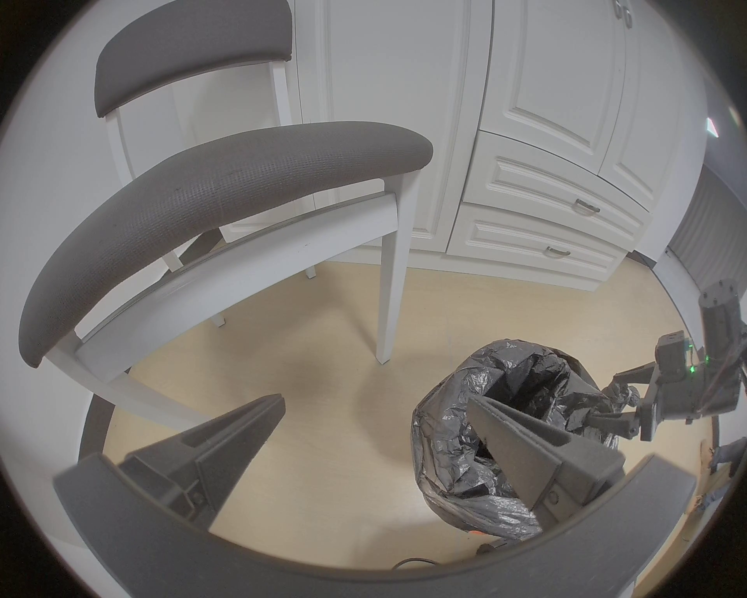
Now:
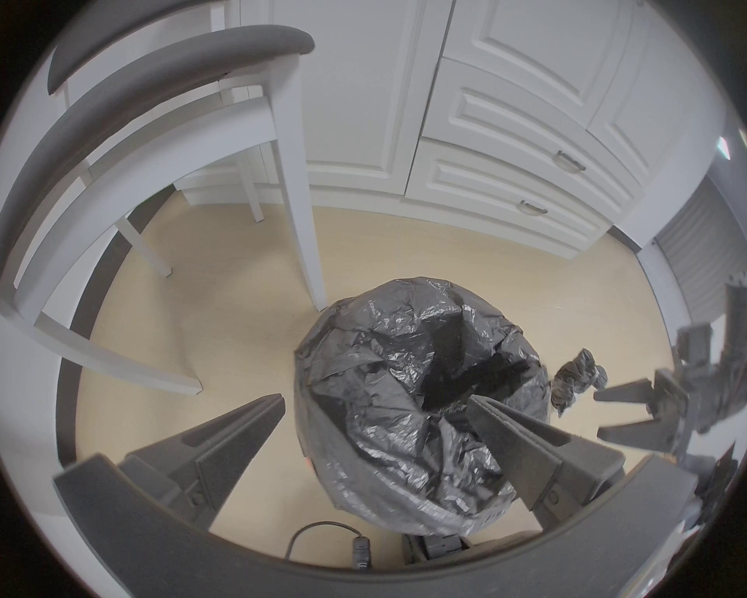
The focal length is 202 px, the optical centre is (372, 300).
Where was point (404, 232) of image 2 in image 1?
[447, 286]
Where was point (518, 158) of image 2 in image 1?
[543, 211]
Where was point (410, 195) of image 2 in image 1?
[450, 252]
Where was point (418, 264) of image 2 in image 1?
[463, 315]
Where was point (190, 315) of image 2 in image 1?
[249, 368]
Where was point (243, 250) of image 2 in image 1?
[300, 306]
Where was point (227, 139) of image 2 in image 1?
[366, 232]
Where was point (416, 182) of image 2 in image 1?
[456, 240]
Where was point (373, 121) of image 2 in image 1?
[421, 190]
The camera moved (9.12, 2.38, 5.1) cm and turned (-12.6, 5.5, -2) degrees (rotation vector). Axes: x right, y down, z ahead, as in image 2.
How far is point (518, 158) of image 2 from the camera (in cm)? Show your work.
Match in image 1: (543, 211)
Lens distortion: too large to triangulate
Depth by eye ~ 36.4 cm
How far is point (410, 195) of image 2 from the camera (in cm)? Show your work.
Match in image 1: (450, 252)
Lens distortion: too large to triangulate
Depth by eye ~ 53.0 cm
